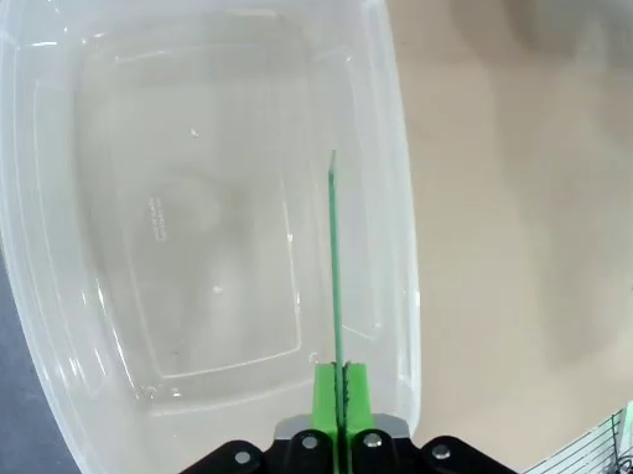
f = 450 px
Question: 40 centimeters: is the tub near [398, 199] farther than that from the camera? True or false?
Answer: false

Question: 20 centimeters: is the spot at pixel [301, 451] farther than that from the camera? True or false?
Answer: false

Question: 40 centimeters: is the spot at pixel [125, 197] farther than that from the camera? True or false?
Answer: false

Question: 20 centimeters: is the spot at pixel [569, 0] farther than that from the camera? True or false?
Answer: true

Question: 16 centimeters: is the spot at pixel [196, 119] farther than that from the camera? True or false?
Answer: true

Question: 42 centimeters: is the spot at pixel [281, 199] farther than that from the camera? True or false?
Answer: false

